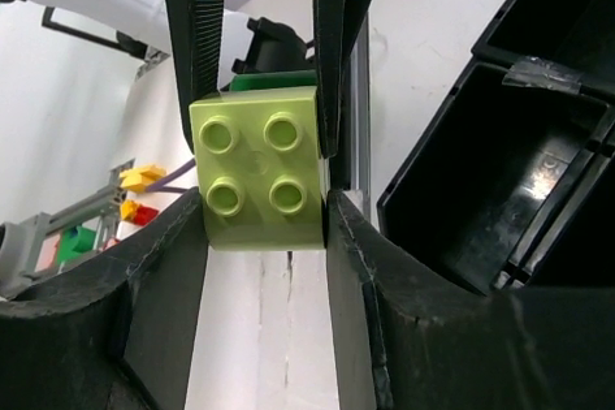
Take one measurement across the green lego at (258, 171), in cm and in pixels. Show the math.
Actual size ≈ 3.2 cm
Opposite edges: (199, 177), (319, 165)
Size in pixels = √((319 − 199)² + (177 − 165)²) = 121 px
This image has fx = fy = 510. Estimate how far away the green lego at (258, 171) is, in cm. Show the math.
Depth = focal length × actual size / size in pixels = 510 × 3.2 / 121 = 13.5 cm
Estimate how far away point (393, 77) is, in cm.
55.5
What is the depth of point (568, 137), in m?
0.383
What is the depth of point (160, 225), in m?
0.110
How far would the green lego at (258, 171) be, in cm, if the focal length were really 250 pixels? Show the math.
Depth = focal length × actual size / size in pixels = 250 × 3.2 / 121 = 6.6 cm
